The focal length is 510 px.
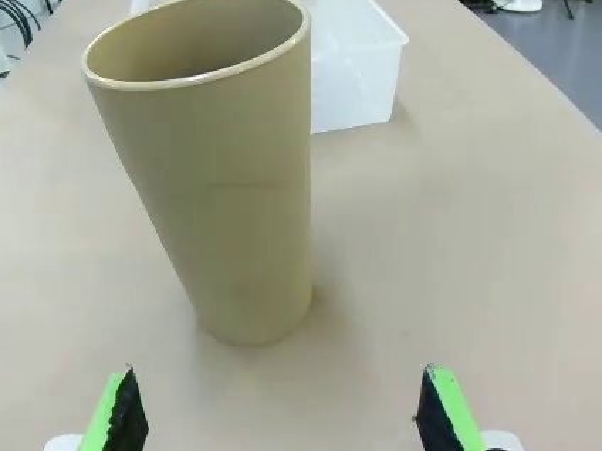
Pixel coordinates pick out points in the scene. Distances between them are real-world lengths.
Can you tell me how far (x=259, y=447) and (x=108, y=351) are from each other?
0.104 metres

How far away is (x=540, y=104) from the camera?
1.365 ft

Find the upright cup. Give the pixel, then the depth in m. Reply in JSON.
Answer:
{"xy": [213, 172], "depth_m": 0.177}

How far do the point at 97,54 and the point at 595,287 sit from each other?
0.946 ft

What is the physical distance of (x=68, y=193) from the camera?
379 millimetres

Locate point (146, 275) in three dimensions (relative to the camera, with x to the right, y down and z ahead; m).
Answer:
(-0.095, 0.031, 0.310)

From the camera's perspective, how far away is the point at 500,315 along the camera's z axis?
0.267 metres

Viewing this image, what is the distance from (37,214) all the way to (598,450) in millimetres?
399

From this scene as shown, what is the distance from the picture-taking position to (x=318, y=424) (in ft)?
0.765

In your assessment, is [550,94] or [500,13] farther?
[500,13]

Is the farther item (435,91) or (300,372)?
(435,91)

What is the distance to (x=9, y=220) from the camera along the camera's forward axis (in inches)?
14.25

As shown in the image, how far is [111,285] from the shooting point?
0.306 metres

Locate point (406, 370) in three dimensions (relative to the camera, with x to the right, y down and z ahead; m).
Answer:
(0.053, 0.073, 0.250)

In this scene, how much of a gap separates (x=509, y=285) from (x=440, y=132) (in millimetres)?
155

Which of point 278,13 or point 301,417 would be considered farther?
point 301,417

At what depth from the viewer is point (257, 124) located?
6.70 inches

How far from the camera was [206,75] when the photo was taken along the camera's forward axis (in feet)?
0.493
